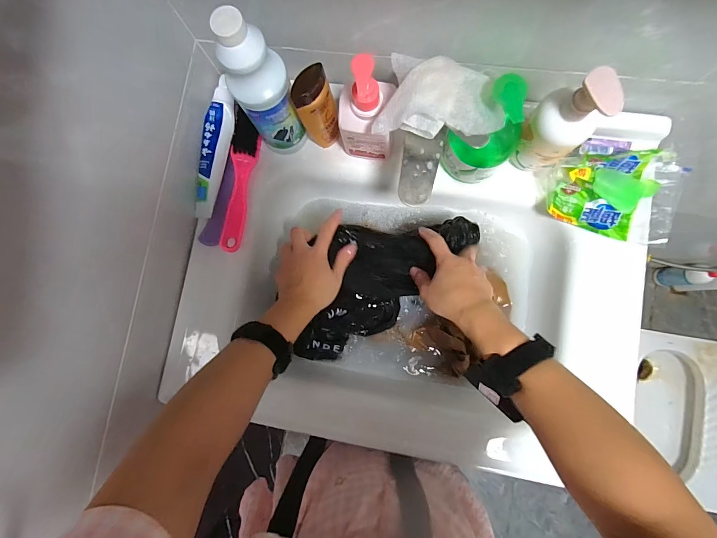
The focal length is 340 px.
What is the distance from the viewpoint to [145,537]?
0.192 meters

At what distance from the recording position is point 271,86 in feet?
1.203

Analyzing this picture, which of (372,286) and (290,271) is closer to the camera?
(290,271)

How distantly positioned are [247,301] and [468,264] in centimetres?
31.5

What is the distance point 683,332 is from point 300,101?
1.515m

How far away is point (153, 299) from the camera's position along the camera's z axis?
0.431 meters

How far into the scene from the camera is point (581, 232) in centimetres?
44.9

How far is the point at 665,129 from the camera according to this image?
435 mm

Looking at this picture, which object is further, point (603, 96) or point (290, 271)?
point (290, 271)

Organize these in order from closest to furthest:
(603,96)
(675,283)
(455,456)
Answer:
1. (603,96)
2. (455,456)
3. (675,283)

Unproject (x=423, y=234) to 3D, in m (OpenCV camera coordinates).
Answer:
(0.085, -0.045, 0.441)

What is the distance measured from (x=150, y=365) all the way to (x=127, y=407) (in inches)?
2.05

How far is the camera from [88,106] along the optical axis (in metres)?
0.307

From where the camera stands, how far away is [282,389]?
0.463 metres

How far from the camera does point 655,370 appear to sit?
50.42 inches

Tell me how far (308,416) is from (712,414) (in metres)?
1.489

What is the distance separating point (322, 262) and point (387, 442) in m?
0.273

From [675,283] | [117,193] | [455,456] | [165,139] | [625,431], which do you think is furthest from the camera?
[675,283]

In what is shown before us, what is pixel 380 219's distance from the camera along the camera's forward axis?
20.97 inches

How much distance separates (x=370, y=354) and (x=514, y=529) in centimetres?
106.1

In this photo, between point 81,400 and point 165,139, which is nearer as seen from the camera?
point 81,400

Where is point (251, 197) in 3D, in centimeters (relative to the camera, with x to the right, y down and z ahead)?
(-15.5, -10.4, 49.2)

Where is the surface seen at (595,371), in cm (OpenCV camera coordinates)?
(29.7, 12.9, 42.4)
